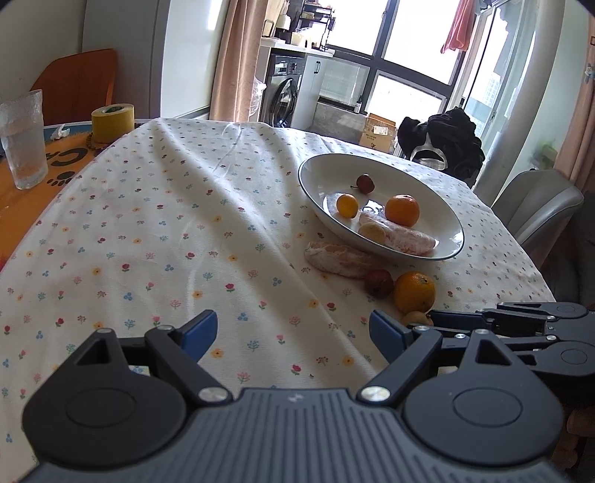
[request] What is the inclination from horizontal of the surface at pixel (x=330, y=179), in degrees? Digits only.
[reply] 38
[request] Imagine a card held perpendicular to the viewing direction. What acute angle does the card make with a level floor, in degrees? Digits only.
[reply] 50
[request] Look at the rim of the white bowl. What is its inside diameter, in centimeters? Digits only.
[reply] 19
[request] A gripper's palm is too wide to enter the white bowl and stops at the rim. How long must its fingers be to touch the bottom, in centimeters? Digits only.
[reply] 3
